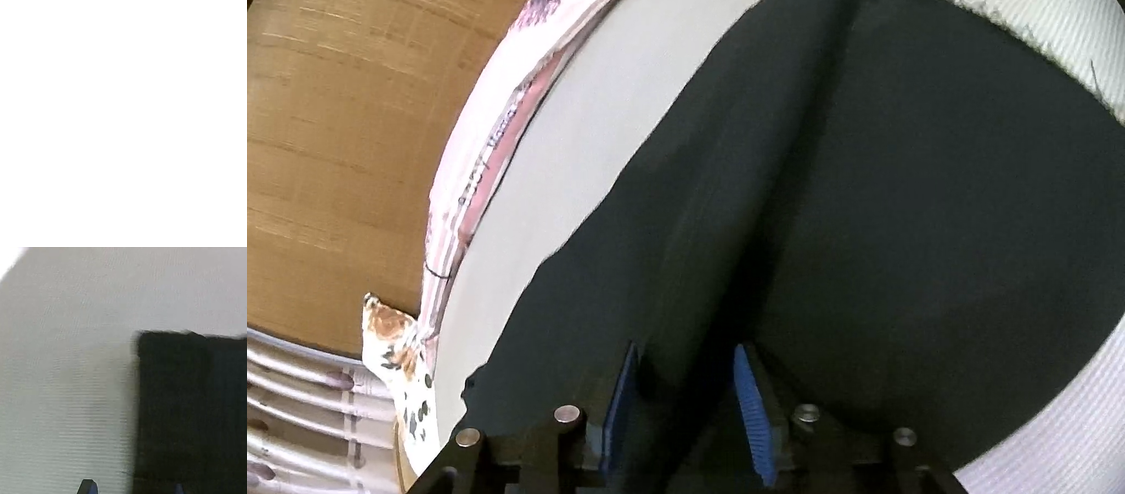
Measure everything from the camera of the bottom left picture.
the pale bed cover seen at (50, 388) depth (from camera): 0.25 metres
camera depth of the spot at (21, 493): 0.19 metres
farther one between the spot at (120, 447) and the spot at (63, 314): The spot at (63, 314)
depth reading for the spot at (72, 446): 0.21 metres
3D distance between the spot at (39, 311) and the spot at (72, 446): 0.20 metres
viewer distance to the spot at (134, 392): 0.24 metres
